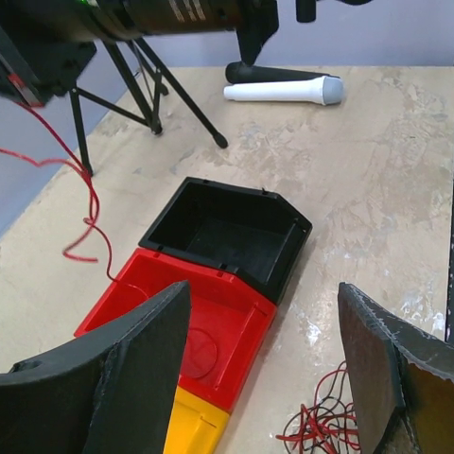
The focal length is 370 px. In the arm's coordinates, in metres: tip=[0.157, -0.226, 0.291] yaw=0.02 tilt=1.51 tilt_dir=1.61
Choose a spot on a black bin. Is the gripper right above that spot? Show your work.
Black bin: pixel (244, 232)
Spot straight below the gripper: (328, 426)
Error right in the image ~ -0.101 m
Error up in the image ~ 0.255 m
Image right, in the arm's axes = (cos(yaw), sin(yaw)) = (cos(0.02), sin(0.02)) = (1.000, 0.020)
Image up, in the arm's axes = (-sin(yaw), cos(yaw)) = (-0.020, 1.000)
Move = error right * image right + error up * image up = -0.101 * (1.000, 0.020) + 0.255 * (-0.020, 1.000) = (-0.106, 0.253) m
New position = tip + move = (0.157, -0.226) + (-0.106, 0.253) = (0.051, 0.027) m
Distance to move = sqrt((-0.106)**2 + 0.253**2) = 0.274 m
Lined up (within 0.02 m)? 0.274 >= 0.02, so no
